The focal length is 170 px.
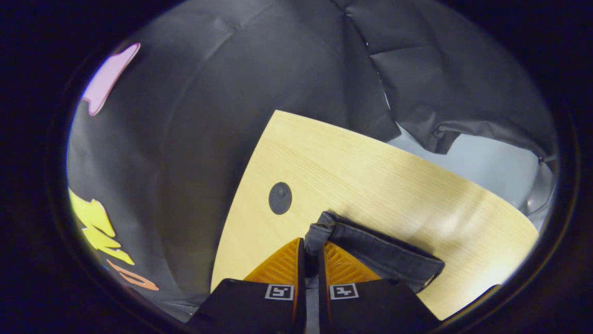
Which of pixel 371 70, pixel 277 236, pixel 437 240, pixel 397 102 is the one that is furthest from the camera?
pixel 397 102

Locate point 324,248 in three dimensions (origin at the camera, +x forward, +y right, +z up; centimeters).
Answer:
(11.5, 2.1, -7.4)

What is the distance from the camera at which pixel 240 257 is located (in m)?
0.325

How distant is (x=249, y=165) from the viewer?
0.382 metres

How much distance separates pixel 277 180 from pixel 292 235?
0.364 feet

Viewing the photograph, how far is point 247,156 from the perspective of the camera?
39.8 cm

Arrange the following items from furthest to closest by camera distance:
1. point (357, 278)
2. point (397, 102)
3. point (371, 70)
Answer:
point (397, 102)
point (371, 70)
point (357, 278)

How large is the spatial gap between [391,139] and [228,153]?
33.42 inches

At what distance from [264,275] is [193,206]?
37.8 centimetres

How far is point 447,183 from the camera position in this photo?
0.105 metres

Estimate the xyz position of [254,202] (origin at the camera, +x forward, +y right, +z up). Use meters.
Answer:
(0.328, -0.088, -0.084)

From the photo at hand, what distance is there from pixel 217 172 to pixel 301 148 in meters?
0.229

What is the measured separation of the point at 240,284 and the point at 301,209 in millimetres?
178

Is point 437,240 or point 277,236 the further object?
point 277,236

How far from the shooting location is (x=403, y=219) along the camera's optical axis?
12.8 cm

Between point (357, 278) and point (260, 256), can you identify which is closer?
point (357, 278)

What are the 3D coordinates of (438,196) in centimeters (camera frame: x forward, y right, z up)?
(10.7, 12.9, -3.0)

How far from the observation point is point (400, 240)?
0.398 ft

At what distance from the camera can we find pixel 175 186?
0.309 meters

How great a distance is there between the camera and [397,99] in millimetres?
584

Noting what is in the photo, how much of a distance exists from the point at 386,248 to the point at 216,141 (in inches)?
14.62

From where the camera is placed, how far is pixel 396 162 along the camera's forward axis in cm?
15.1

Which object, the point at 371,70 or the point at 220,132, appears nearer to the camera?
the point at 220,132
